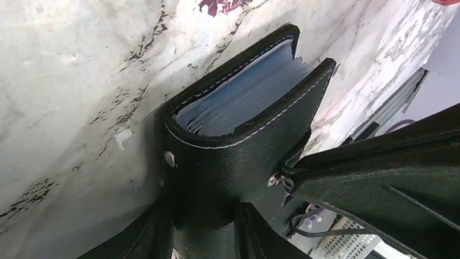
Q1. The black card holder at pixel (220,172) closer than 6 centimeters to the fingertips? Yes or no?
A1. yes

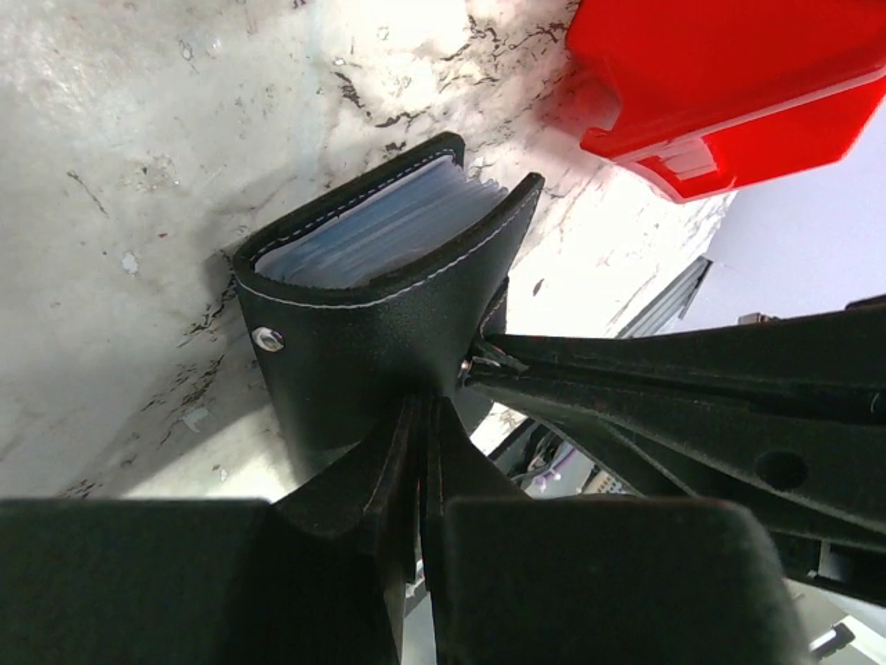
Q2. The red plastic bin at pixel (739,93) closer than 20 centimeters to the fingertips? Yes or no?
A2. yes

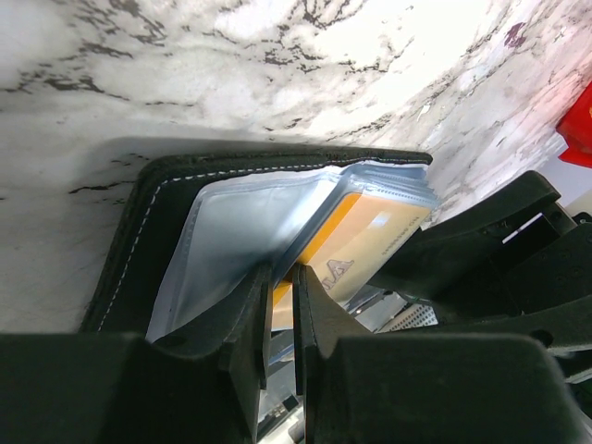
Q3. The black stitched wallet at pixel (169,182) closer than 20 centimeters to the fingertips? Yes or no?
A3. yes

